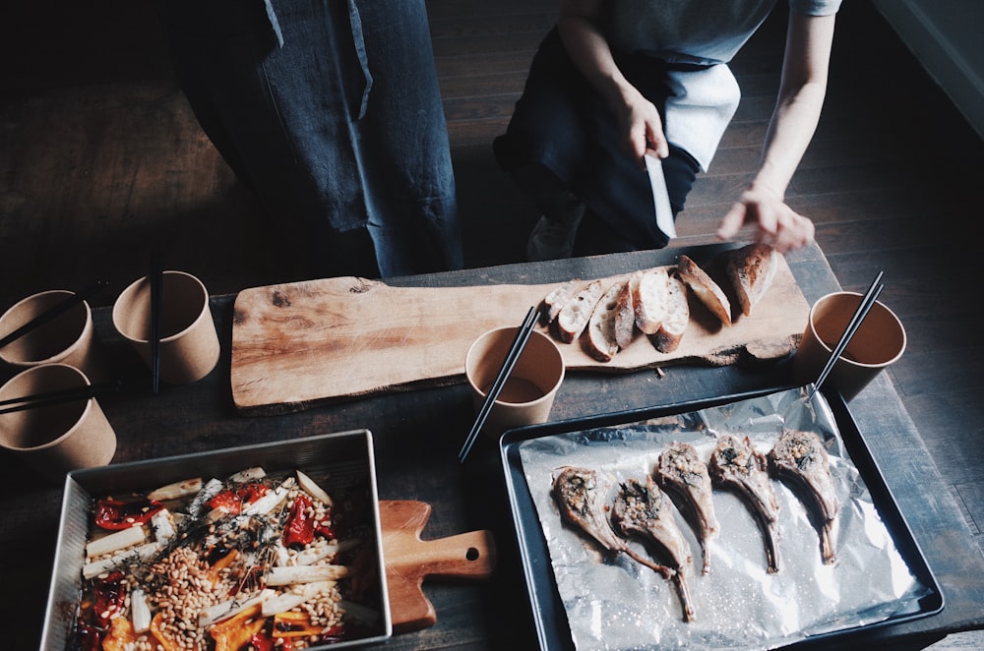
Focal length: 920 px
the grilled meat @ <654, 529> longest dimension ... 161 mm
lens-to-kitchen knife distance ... 1207 mm
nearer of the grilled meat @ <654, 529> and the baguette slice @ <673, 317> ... the grilled meat
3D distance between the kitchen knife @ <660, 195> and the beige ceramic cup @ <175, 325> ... 634 mm
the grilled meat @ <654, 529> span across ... 53 mm
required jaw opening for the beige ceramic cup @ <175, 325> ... 103 mm
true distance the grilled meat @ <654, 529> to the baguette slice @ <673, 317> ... 286 mm
